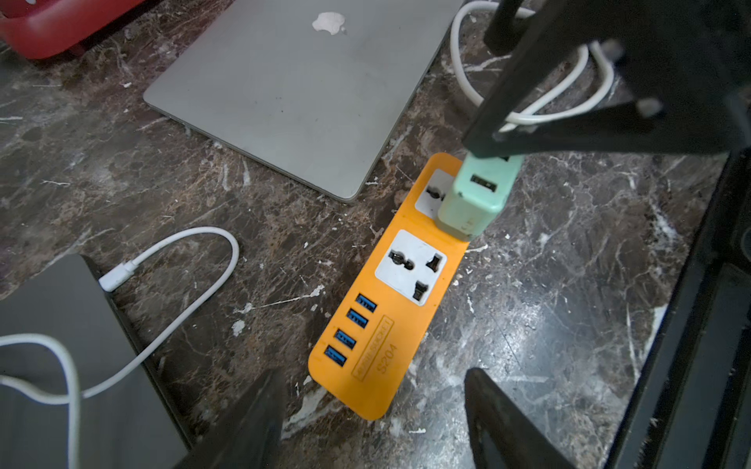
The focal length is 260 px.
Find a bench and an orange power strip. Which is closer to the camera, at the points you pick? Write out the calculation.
Bench: at (569, 283), depth ≈ 18.5 cm
Orange power strip: at (406, 324), depth ≈ 14.8 cm
Compare the depths: 14.8 < 18.5
Answer: orange power strip
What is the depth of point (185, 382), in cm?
16.6
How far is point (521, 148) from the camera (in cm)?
11.1
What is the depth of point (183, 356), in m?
0.171
